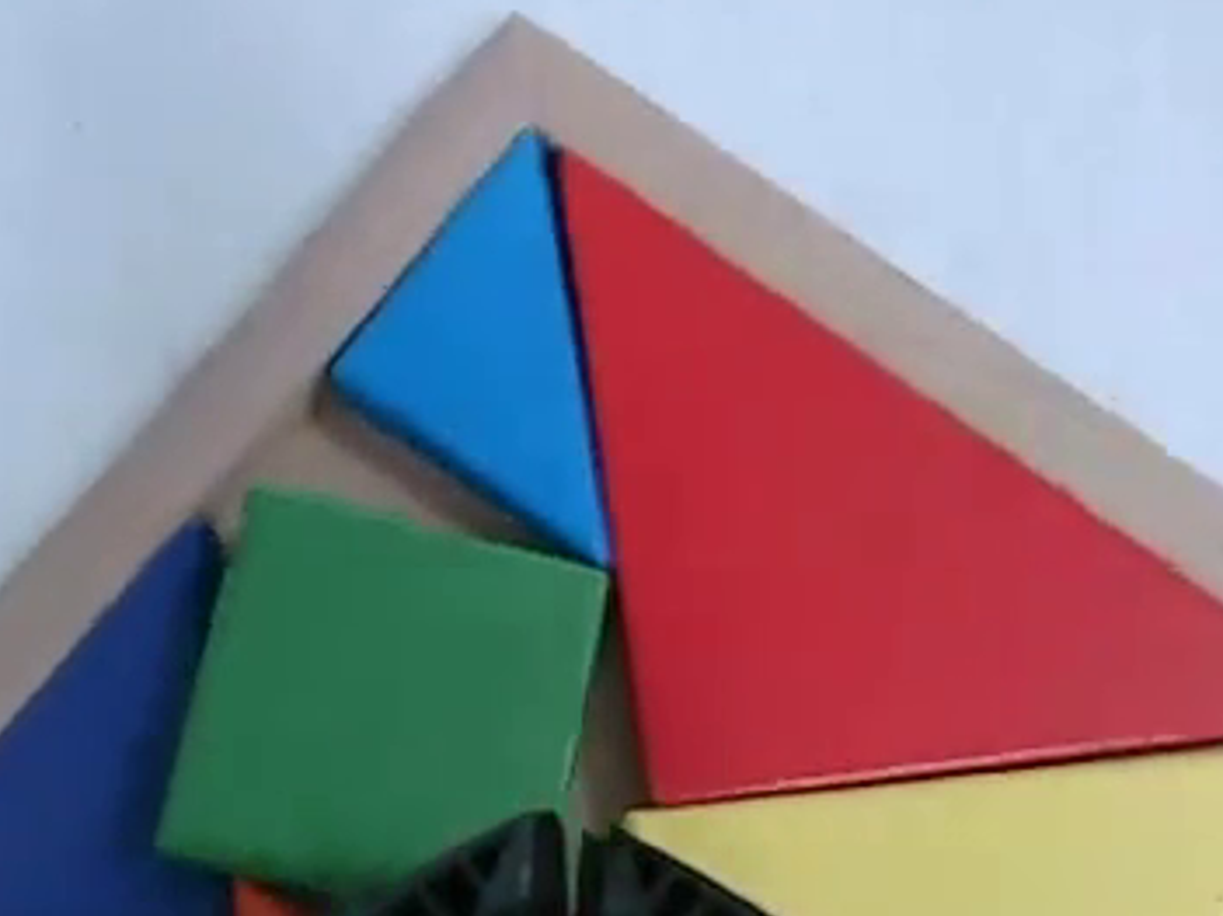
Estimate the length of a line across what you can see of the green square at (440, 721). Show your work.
True span ≈ 3.7 cm
Endpoints: (198, 665), (575, 753)
Span in pixels = sqrt((575 - 198)^2 + (753 - 665)^2) = 387 px
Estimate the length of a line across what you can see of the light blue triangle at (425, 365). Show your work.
True span ≈ 2.5 cm
Endpoints: (333, 379), (581, 344)
Span in pixels = sqrt((581 - 333)^2 + (379 - 344)^2) = 250 px
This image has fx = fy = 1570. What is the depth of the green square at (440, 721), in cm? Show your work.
Distance from the camera = focal length * true span / span in pixels = 1570 * 3.7 / 387 = 15.0 cm
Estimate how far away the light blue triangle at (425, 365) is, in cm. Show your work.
Distance from the camera = focal length * true span / span in pixels = 1570 * 2.5 / 250 = 15.7 cm
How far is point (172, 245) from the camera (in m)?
0.170
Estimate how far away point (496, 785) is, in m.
0.146
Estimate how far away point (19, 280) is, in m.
0.169
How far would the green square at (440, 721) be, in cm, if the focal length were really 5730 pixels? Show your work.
Distance from the camera = focal length * true span / span in pixels = 5730 * 3.7 / 387 = 54.8 cm
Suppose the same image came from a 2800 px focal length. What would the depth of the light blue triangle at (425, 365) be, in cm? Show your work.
Distance from the camera = focal length * true span / span in pixels = 2800 * 2.5 / 250 = 28.0 cm
